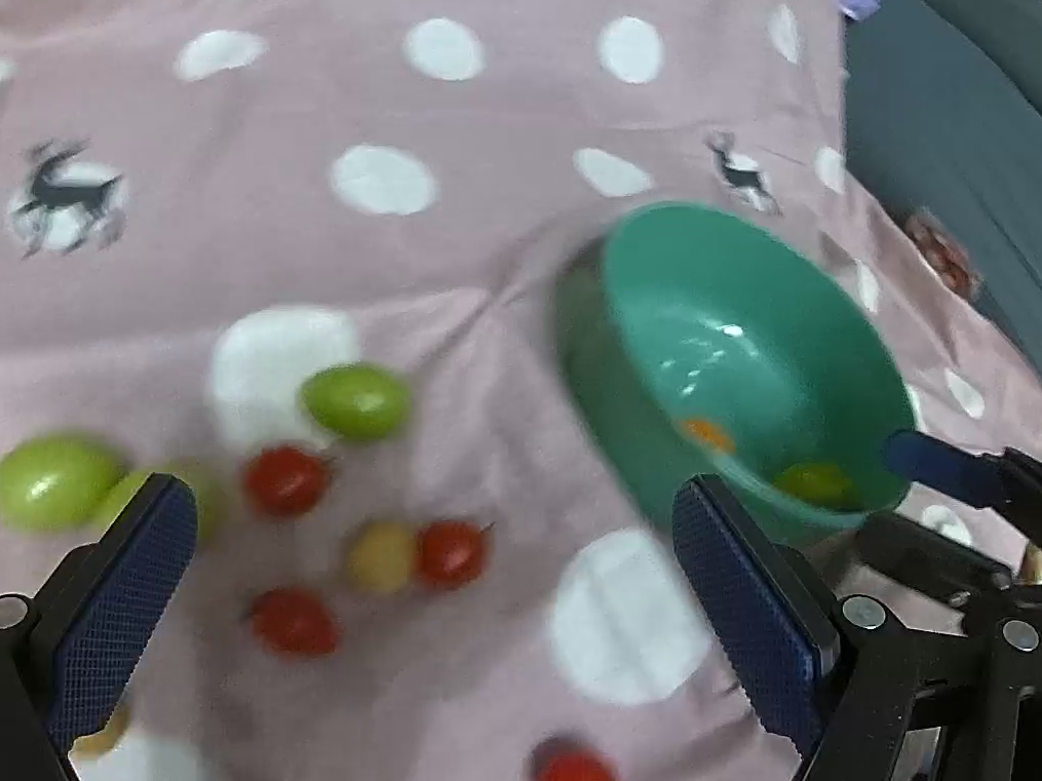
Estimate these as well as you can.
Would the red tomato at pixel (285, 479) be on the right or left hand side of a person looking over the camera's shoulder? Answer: Left
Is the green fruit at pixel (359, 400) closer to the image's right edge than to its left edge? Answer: No
